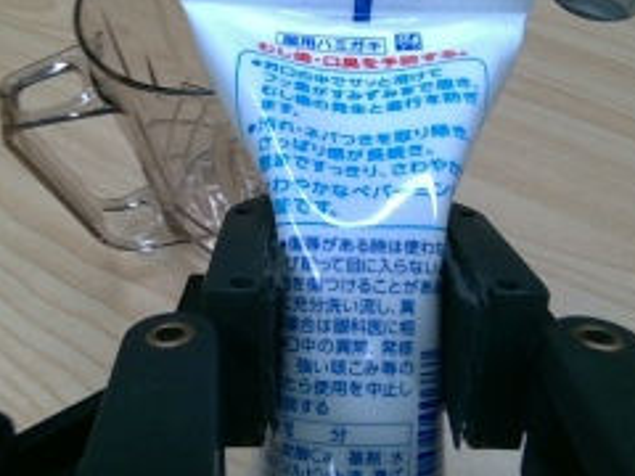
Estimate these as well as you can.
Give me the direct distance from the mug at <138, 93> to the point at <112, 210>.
4.2 inches.
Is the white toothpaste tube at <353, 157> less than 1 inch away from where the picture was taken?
No.
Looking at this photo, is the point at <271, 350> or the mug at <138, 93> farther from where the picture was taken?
The mug at <138, 93>.
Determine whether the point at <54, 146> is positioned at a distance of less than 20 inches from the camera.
Yes.
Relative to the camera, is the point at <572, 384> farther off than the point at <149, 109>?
No.
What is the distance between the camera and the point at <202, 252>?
9.1 inches.
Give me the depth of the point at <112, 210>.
9.4 inches.
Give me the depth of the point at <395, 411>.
3.3 inches.
